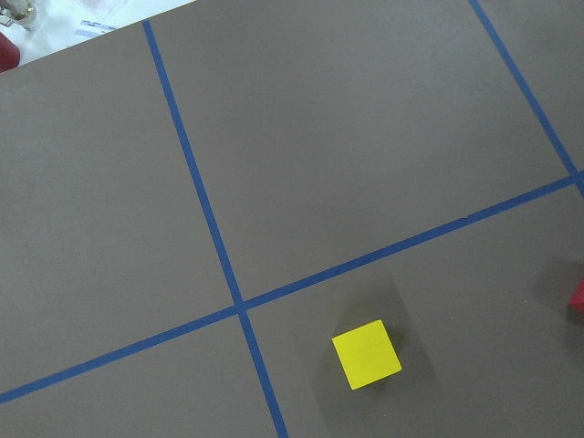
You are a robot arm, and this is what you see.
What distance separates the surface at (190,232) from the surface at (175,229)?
1.8cm
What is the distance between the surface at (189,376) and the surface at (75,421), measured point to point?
13.1cm
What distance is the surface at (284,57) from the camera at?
53.9cm
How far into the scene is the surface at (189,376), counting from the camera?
45.6cm
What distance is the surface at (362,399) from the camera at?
43.9cm
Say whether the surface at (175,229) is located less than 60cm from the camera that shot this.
yep
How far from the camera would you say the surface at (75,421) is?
45.3cm
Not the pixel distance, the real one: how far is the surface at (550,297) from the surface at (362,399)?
22.6cm
